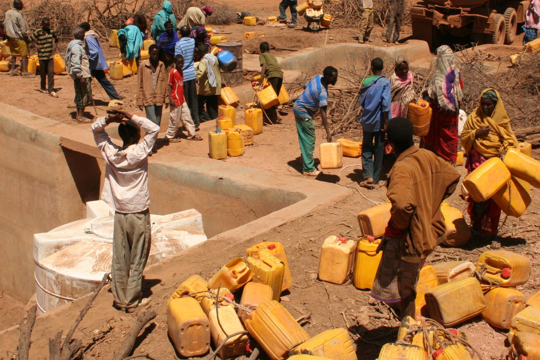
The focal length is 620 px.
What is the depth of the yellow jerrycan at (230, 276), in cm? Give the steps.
Edge pixels: (208, 289), (243, 260)
Real size ≈ 33.2 cm
Size in the image = √((243 − 208)² + (289 − 260)²) = 45 px
Depth = focal length × real size ÷ size in the image = 620 × 33.2 ÷ 45 = 457.4 cm
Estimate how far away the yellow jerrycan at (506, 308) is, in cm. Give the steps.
Edge pixels: (484, 307), (524, 307)
Real size ≈ 27.3 cm
Size in the image = 524 − 484 = 40 px
Depth = focal length × real size ÷ size in the image = 620 × 27.3 ÷ 40 = 423.1 cm
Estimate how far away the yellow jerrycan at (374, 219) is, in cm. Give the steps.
Edge pixels: (377, 204), (377, 237)
Real size ≈ 25.4 cm
Size in the image = 237 − 204 = 33 px
Depth = focal length × real size ÷ size in the image = 620 × 25.4 ÷ 33 = 477.2 cm
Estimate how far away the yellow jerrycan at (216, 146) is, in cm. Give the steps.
Edge pixels: (217, 128), (218, 159)
Real size ≈ 42.5 cm
Size in the image = √((218 − 217)² + (159 − 128)²) = 31 px
Depth = focal length × real size ÷ size in the image = 620 × 42.5 ÷ 31 = 850.0 cm
